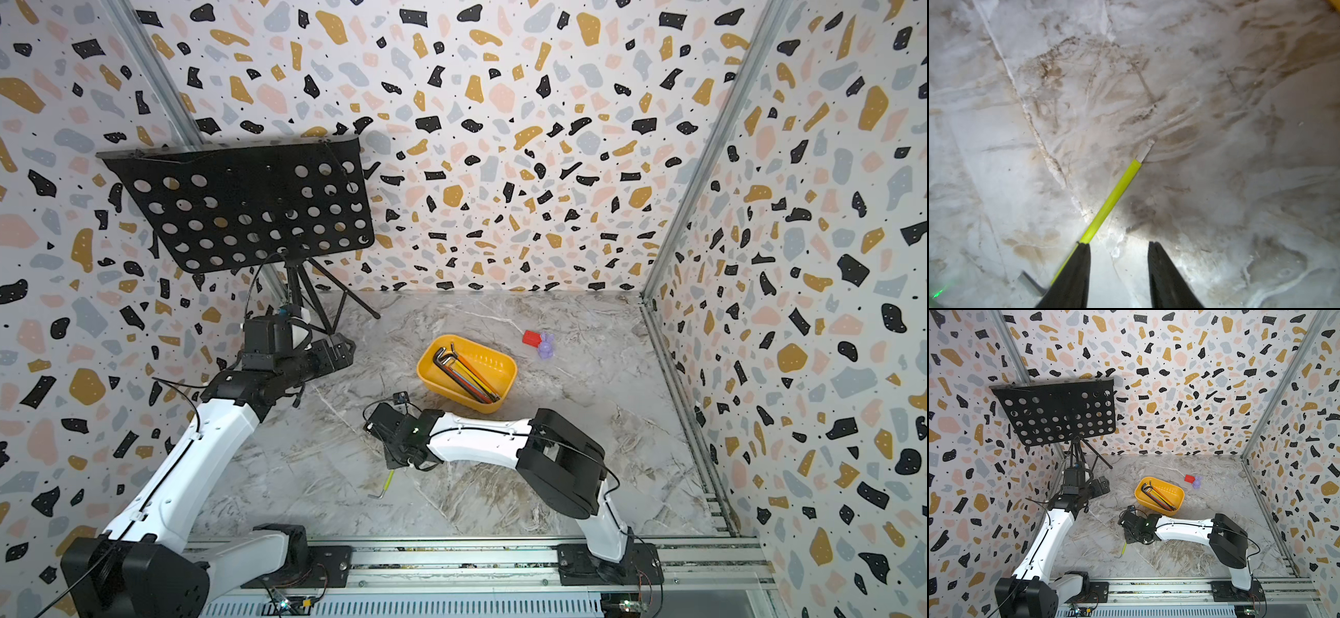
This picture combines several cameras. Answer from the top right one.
Prompt: Is the hex key at [1112, 198] within a radius of 10 centimeters around the gripper fingertips?
Response: yep

